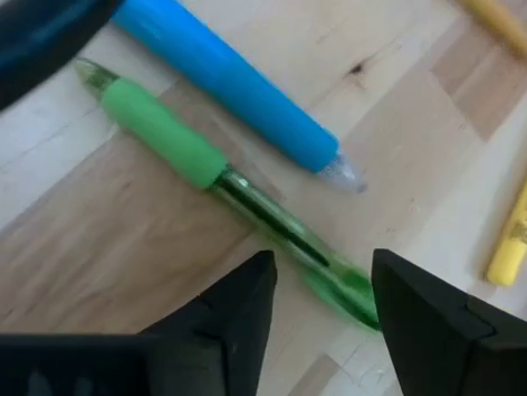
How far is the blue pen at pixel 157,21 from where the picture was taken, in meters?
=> I'd estimate 0.084 meters.
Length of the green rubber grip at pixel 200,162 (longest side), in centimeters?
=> Estimated 3.2 centimeters.
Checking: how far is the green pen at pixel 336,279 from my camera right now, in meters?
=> Somewhere near 0.100 meters.
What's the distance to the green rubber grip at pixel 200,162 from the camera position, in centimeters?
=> 8.8 centimeters, roughly.
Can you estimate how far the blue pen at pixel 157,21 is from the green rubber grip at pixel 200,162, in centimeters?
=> They're about 3.4 centimeters apart.
